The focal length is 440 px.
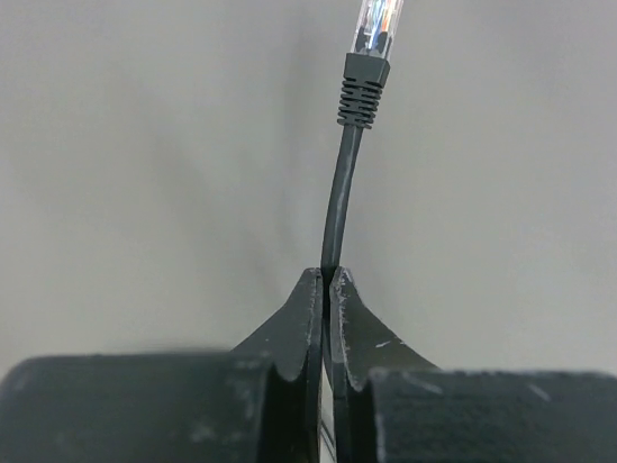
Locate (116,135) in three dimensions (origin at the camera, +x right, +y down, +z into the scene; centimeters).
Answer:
(-8.3, -4.2, 19.2)

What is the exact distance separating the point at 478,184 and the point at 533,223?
0.029m

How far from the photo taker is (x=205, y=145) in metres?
0.191

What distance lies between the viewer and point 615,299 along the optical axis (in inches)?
7.28

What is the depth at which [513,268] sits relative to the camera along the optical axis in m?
0.186

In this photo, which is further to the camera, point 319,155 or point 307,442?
point 319,155

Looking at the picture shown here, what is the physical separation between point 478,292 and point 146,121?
16.2 centimetres

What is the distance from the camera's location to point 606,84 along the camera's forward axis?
181 mm

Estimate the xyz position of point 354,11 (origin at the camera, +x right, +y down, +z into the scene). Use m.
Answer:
(0.020, -0.094, 0.185)

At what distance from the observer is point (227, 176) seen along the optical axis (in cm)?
19.1

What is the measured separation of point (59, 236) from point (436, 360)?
0.571 feet

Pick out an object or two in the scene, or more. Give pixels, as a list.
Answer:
- black cable [342, 206]

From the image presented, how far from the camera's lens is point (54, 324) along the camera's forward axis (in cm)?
19.8

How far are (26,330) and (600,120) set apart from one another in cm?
26.8

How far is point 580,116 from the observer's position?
0.182 metres

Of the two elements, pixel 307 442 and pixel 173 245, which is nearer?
pixel 307 442

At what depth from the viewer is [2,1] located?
0.192m
